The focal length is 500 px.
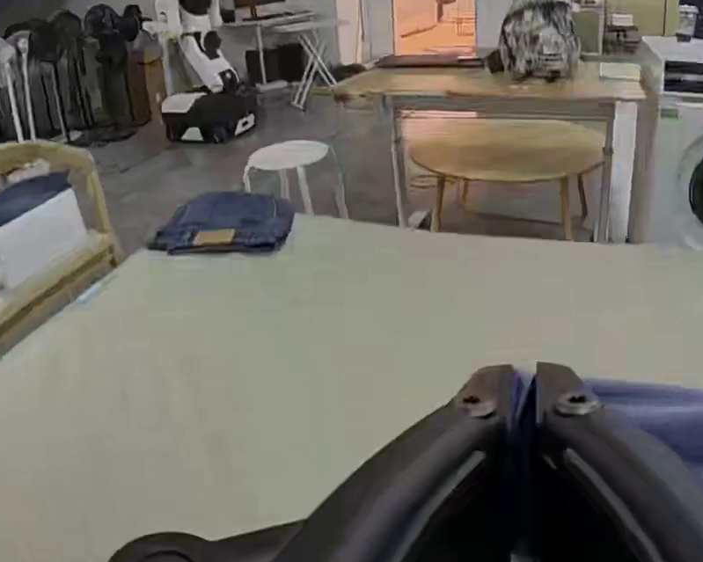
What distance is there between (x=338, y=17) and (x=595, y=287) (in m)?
5.614

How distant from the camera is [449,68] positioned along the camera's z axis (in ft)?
5.289

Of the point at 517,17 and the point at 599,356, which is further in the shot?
the point at 517,17

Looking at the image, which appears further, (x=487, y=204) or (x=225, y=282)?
(x=487, y=204)

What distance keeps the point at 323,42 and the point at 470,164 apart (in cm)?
458.1

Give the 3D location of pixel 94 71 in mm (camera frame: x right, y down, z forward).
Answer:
(-2529, -1709, 4162)

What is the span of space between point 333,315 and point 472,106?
916mm

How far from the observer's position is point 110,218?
2776mm

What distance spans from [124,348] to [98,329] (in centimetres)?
8.3

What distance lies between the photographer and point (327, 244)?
3.184ft

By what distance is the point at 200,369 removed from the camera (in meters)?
0.698

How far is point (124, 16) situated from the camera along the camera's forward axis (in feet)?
12.165

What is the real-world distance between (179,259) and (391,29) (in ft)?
19.186

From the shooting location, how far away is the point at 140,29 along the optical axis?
3.789m

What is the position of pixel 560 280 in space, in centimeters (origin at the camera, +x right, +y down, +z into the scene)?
(33.7, 0.7, 77.6)

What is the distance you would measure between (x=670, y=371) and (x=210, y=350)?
625 mm

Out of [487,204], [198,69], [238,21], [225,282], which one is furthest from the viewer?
[238,21]

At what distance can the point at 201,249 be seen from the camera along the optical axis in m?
0.959

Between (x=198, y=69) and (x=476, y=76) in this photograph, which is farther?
(x=198, y=69)

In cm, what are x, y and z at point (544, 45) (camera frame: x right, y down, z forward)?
(55.7, -70.0, 129.4)

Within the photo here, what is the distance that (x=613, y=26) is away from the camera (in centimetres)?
551.8

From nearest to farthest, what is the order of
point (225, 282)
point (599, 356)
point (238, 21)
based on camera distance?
point (599, 356) → point (225, 282) → point (238, 21)

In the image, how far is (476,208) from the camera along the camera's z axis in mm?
2267
